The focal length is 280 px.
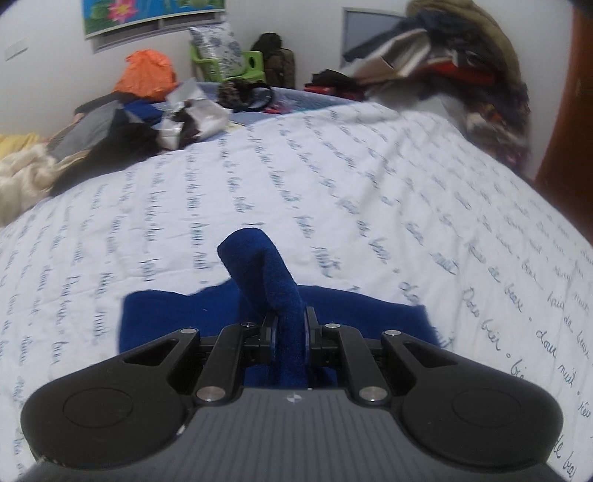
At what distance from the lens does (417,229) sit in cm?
32.7

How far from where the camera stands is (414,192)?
15.10 inches

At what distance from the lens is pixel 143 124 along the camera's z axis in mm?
558

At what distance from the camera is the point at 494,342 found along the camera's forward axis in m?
0.21

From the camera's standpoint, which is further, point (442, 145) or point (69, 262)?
point (442, 145)

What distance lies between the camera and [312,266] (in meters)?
0.29

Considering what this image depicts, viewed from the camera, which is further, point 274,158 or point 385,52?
point 385,52

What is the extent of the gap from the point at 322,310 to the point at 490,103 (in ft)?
5.36

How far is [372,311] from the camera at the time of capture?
0.23m

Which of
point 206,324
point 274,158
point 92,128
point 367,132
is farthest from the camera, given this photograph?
point 92,128

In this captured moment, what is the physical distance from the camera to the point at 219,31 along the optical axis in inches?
65.31

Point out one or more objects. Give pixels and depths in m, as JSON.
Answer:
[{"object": "bed", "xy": [333, 185], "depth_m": 0.396}, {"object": "garment", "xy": [370, 315], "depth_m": 0.229}]

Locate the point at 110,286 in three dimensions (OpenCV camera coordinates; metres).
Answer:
(-0.210, 0.040, 0.269)

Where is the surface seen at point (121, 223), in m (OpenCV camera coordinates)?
(-0.251, -0.042, 0.350)

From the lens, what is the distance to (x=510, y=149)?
46.10 inches

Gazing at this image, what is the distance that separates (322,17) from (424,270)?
2.42 metres

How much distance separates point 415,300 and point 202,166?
0.40m

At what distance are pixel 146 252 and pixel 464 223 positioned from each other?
0.42 meters
